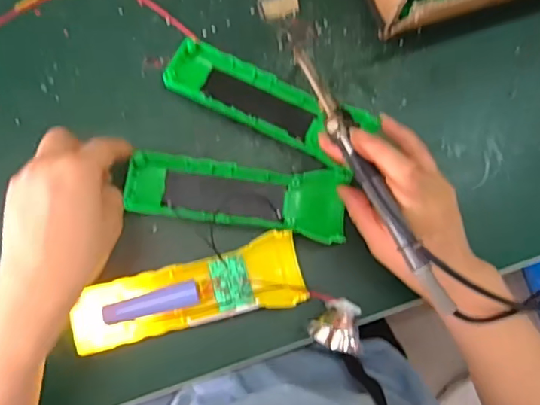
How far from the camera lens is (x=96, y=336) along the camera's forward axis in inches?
13.89

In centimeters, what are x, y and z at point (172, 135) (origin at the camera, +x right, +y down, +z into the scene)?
(-7.6, -5.2, 40.2)

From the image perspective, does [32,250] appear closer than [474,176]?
Yes

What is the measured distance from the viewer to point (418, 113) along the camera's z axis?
0.427m

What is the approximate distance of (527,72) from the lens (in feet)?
1.448

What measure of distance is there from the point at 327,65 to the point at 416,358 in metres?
0.316

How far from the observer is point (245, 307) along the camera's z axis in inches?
14.16

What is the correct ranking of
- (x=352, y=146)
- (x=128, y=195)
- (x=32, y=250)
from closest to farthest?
(x=32, y=250) → (x=352, y=146) → (x=128, y=195)

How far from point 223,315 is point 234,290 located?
0.063 feet

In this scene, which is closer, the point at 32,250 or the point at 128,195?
the point at 32,250

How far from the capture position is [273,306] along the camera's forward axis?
362 mm

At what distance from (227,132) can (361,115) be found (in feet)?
0.344

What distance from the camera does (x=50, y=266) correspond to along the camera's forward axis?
0.287 m

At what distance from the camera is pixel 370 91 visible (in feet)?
1.392

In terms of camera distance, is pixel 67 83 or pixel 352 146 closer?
pixel 352 146

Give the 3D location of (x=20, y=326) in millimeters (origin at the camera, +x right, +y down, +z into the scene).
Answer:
(-132, 66, 276)

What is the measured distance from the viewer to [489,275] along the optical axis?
365 mm

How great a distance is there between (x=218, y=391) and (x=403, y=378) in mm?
168

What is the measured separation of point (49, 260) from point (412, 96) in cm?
30.3

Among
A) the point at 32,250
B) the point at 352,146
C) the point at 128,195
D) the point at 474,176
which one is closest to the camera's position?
the point at 32,250

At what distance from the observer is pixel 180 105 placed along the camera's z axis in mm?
404

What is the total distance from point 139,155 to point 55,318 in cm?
13.6

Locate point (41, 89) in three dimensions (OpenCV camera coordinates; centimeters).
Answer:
(-17.4, -8.6, 39.5)
